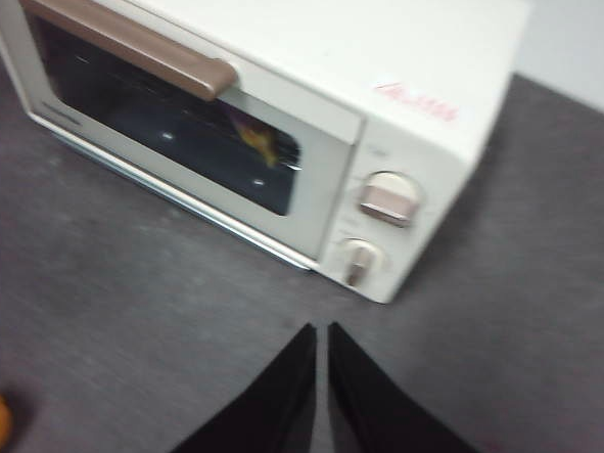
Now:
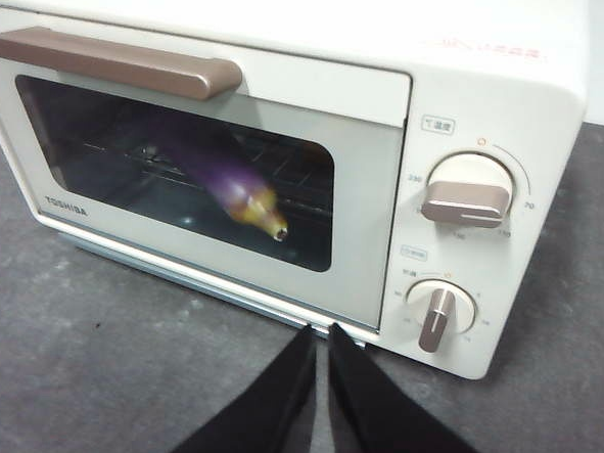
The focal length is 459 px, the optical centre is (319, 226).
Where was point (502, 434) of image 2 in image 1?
[389, 337]
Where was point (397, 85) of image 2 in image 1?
[351, 120]
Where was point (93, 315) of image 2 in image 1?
[88, 212]
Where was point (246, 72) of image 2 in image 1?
[242, 75]
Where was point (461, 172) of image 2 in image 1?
[388, 184]
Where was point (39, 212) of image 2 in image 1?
[33, 111]
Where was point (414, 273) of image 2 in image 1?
[347, 233]
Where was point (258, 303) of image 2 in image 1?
[227, 224]
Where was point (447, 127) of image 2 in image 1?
[383, 155]
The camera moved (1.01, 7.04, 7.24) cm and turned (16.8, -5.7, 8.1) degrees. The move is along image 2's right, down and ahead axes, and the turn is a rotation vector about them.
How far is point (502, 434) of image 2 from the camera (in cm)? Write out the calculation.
Match in image 1: (389, 337)
Lens distortion: small
Without the rotation = (389, 337) rotated by (-16.8, 5.7, -8.1) degrees = (477, 483)
Disparity in y = 483 - 434 = 49 px
Pixels from centre = 483 - 226 = 257 px
Depth = (focal length * move down - pixels from centre * move ahead) / disparity = (459 * 7.04 - 257 * 7.24) / 49 = (3231.36 - 1860.68) / 49 = 1370.68 / 49 = 28.0 cm
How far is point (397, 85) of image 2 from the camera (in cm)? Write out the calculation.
Match in image 1: (351, 120)
Lens distortion: small
Without the rotation = (351, 120) rotated by (-16.8, 5.7, -8.1) degrees = (390, 249)
Disparity in y = 249 - 85 = 164 px
Pixels from centre = 249 - 226 = 23 px
Depth = (focal length * move down - pixels from centre * move ahead) / disparity = (459 * 7.04 - 23 * 7.24) / 164 = (3231.36 - 166.52) / 164 = 3064.84 / 164 = 18.7 cm
